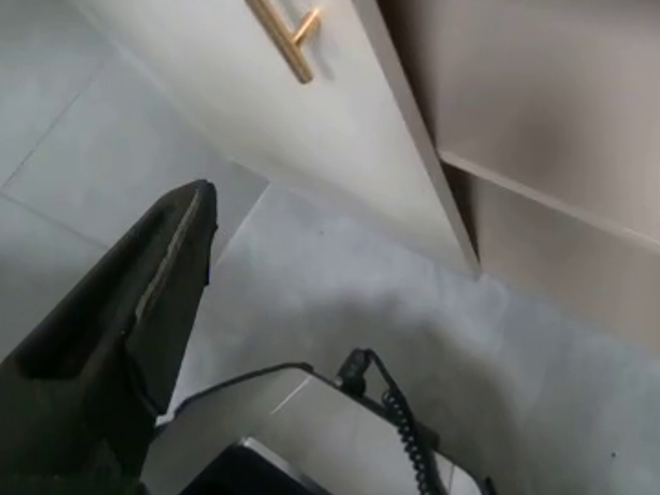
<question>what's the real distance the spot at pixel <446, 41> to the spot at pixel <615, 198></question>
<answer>Around 20.9 centimeters.</answer>
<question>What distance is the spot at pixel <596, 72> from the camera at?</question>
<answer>Around 48.4 centimeters.</answer>
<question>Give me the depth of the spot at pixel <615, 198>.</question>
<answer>Around 44.2 centimeters.</answer>
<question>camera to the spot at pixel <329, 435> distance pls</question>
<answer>Around 63.9 centimeters.</answer>
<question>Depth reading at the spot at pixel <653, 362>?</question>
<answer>Around 74.6 centimeters.</answer>
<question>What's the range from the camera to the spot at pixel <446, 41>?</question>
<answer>Around 53.0 centimeters.</answer>
